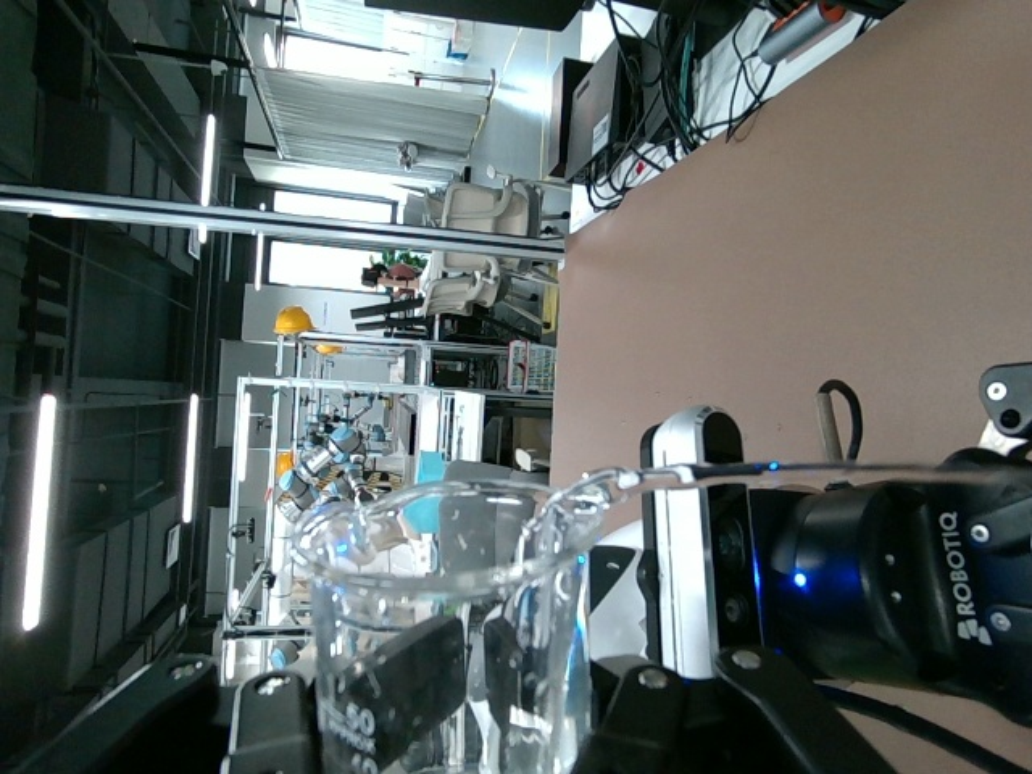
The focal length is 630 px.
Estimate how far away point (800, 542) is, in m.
0.206
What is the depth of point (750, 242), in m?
0.702
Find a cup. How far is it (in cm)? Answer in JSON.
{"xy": [453, 649], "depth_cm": 9.6}
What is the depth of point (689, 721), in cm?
9.9
